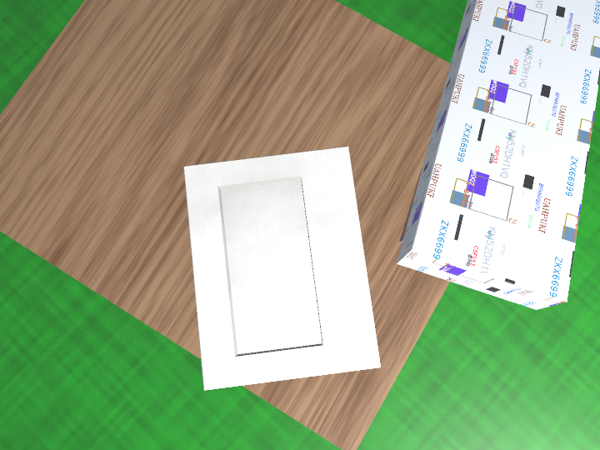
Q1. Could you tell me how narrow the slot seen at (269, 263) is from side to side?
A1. 5 cm

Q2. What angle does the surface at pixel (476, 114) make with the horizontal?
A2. 10°

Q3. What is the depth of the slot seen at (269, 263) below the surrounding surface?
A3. 1 cm

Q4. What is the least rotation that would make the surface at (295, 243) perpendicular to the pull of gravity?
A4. 0°

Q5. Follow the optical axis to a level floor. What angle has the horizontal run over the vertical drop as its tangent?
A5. 9°

